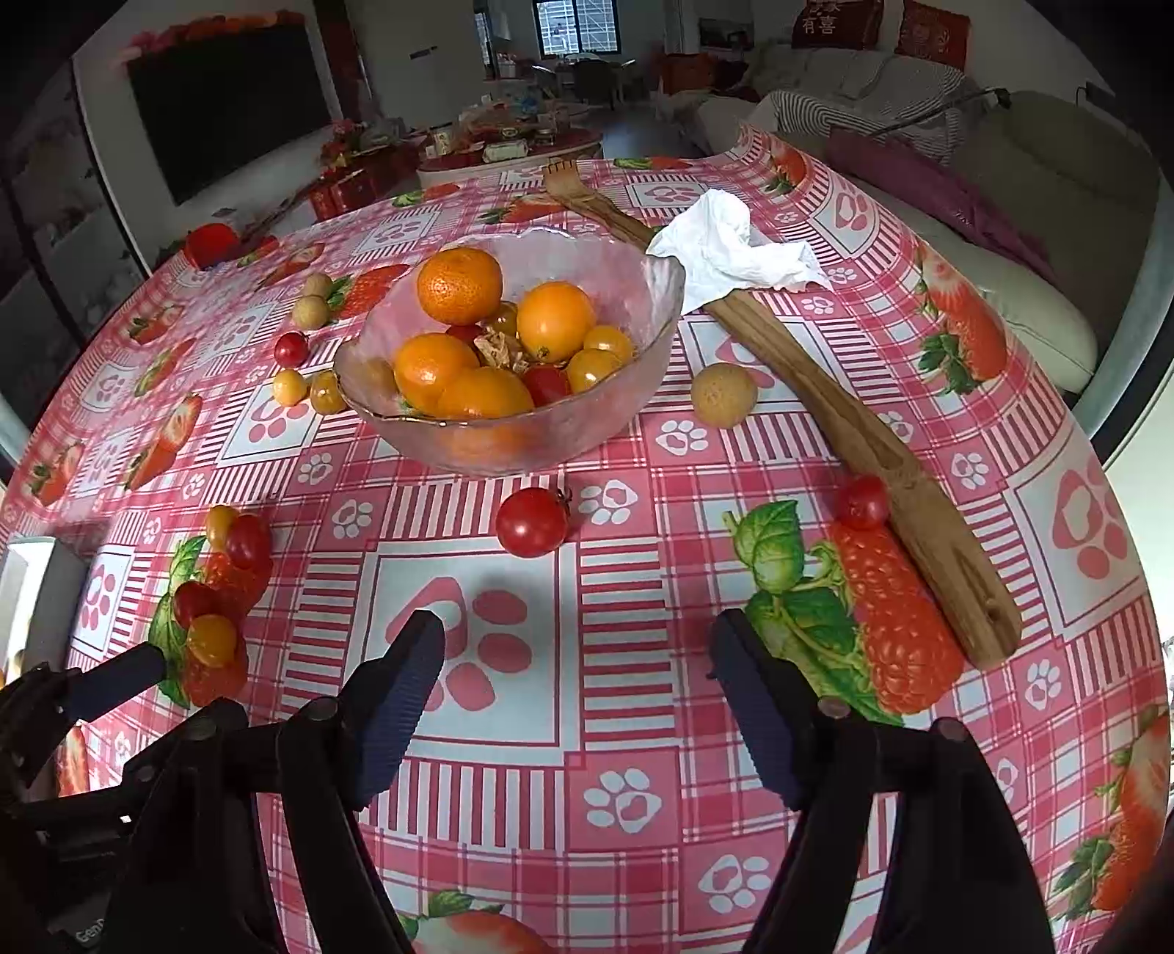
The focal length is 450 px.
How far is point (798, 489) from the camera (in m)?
0.146
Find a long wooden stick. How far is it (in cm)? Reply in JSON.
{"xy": [935, 544], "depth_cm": 11.6}
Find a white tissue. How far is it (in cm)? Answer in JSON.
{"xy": [723, 253], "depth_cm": 19.4}
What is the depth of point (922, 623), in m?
0.112
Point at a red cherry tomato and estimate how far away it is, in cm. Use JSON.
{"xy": [532, 525], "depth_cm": 13.1}
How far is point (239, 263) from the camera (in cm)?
42.7
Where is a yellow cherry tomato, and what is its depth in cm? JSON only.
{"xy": [210, 634], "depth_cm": 11.9}
